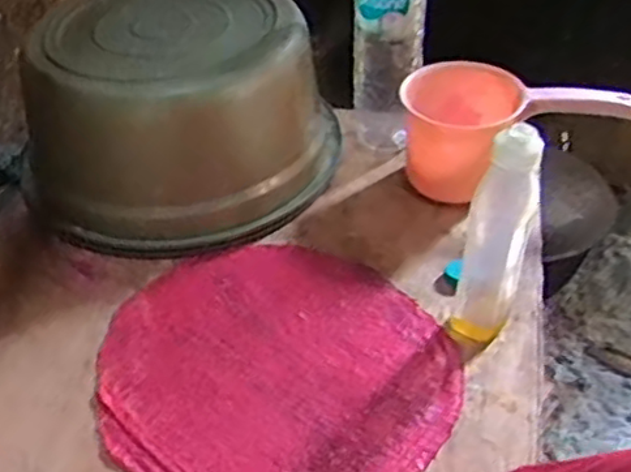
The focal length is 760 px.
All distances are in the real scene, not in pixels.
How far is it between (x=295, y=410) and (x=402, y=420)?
0.098 metres

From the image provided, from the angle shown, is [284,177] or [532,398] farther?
[284,177]

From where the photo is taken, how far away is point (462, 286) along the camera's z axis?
0.780 meters

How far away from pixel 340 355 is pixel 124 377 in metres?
0.213

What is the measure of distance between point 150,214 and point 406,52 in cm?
36.3

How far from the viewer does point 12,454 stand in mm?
668

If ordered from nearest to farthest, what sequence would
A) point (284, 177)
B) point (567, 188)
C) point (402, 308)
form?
1. point (402, 308)
2. point (284, 177)
3. point (567, 188)

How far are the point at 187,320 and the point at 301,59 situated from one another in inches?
13.81

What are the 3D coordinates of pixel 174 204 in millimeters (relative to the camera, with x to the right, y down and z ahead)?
(-164, -37, 883)

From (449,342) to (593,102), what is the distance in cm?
33.6

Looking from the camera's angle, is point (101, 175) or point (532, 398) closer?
point (532, 398)

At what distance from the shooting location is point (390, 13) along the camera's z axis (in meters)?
0.873

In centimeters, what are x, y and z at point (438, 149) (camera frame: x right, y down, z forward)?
(14.1, -9.9, 88.9)

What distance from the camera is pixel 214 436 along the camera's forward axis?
68.4cm

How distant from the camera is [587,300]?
6.781 ft

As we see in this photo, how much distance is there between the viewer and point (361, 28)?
0.912 metres

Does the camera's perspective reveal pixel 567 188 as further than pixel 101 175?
Yes

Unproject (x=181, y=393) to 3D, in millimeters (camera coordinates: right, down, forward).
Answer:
(-127, 150, 720)

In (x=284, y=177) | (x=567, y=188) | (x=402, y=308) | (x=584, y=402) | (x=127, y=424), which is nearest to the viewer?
(x=127, y=424)

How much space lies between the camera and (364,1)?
0.886 meters

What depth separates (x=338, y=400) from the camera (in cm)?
71.0

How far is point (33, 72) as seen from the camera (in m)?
0.846

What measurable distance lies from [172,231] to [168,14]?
0.263 m
